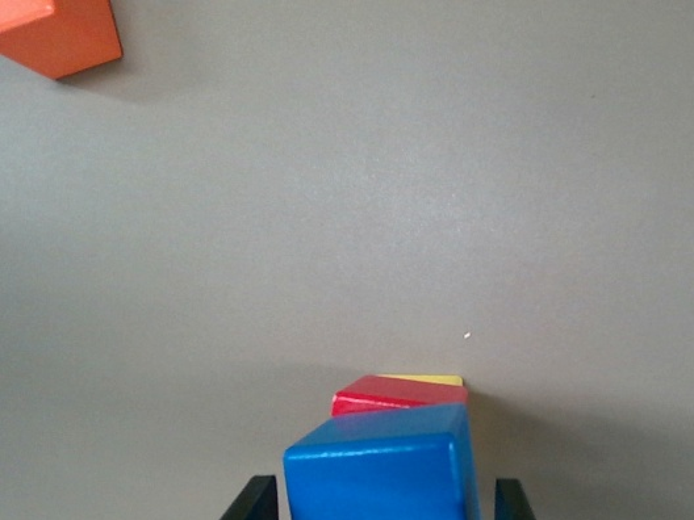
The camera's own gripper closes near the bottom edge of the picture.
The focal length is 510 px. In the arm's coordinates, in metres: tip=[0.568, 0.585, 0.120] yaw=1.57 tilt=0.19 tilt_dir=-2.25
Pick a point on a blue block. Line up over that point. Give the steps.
Blue block: pixel (381, 482)
Going straight down, the gripper lands at: (390, 502)
Offset right in the picture ~ 0.002 m
Offset up in the picture ~ 0.014 m
Picture right, in the arm's axes = (cos(yaw), sin(yaw)) = (cos(1.57), sin(1.57)) = (0.001, 1.000)
Picture up, in the arm's axes = (-sin(yaw), cos(yaw)) = (-1.000, 0.001)
Move = offset right * picture right + offset up * picture up = 0.002 * (0.001, 1.000) + 0.014 * (-1.000, 0.001) = (-0.014, 0.002) m
Target = tip + move = (0.568, 0.585) + (-0.014, 0.002) = (0.554, 0.587) m
Length of the move = sqrt((-0.014)**2 + 0.002**2) = 0.014 m
Lined up already (within 0.02 m)? 0.014 < 0.02, so yes
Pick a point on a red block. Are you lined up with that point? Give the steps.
Red block: pixel (372, 393)
Going straight down, the gripper lands at: (390, 502)
Offset right in the picture ~ -0.017 m
Offset up in the picture ~ 0.028 m
Picture right, in the arm's axes = (cos(yaw), sin(yaw)) = (cos(1.57), sin(1.57)) = (0.001, 1.000)
Picture up, in the arm's axes = (-sin(yaw), cos(yaw)) = (-1.000, 0.001)
Move = offset right * picture right + offset up * picture up = -0.017 * (0.001, 1.000) + 0.028 * (-1.000, 0.001) = (-0.028, -0.017) m
Target = tip + move = (0.568, 0.585) + (-0.028, -0.017) = (0.540, 0.568) m
Length of the move = sqrt((-0.028)**2 + (-0.017)**2) = 0.033 m
Lined up (within 0.02 m)? 0.033 >= 0.02, so no
